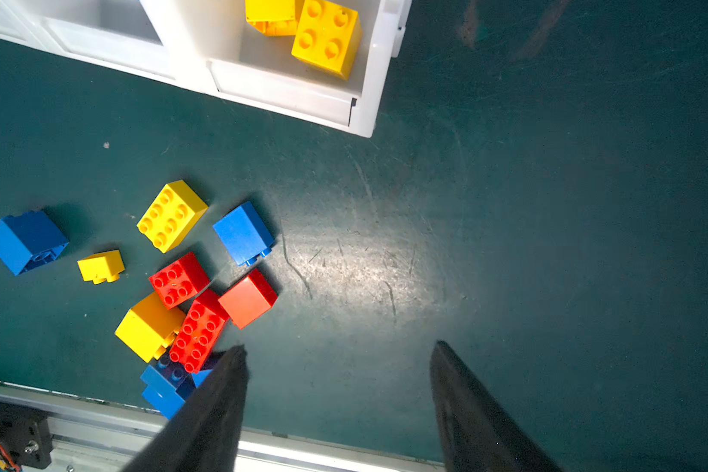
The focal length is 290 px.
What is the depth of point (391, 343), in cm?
24.5
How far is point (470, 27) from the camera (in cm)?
19.1
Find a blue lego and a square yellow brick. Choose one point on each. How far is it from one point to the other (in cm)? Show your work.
Blue lego: at (28, 241), depth ~ 25.3 cm
Square yellow brick: at (148, 328), depth ~ 24.4 cm
Offset in the image plane ~ 13.0 cm
Depth offset = 25.3 - 24.4 = 0.9 cm
Straight-line distance = sqrt(offset in the image plane**2 + depth offset**2) = sqrt(13.0**2 + 0.9**2) = 13.0 cm
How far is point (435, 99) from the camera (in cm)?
20.3
